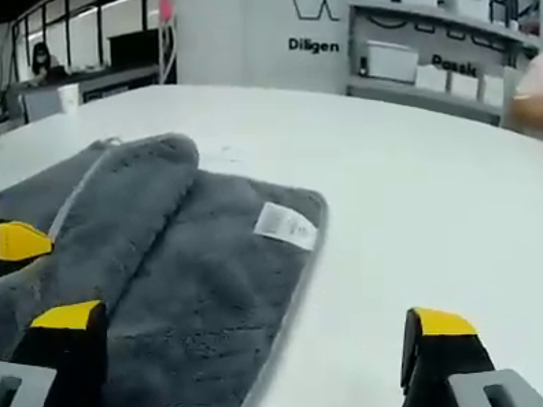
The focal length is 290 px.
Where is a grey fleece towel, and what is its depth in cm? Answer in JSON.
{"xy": [158, 241], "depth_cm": 22.6}
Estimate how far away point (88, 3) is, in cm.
361.8
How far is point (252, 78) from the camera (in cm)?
264.9
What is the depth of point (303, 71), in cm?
247.7
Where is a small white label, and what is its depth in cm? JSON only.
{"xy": [283, 224], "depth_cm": 23.9}
